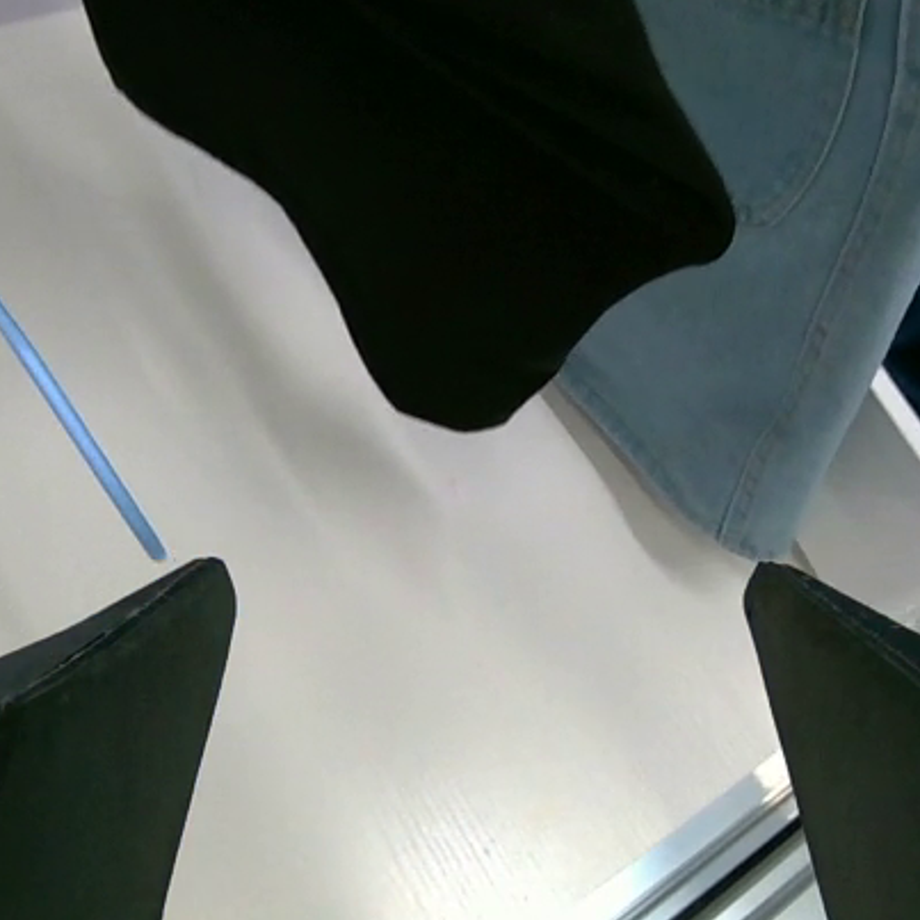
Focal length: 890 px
Estimate the distance from the fingertips to the denim at x=836, y=55. Measure in inches. Return JSON. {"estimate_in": 9.8}
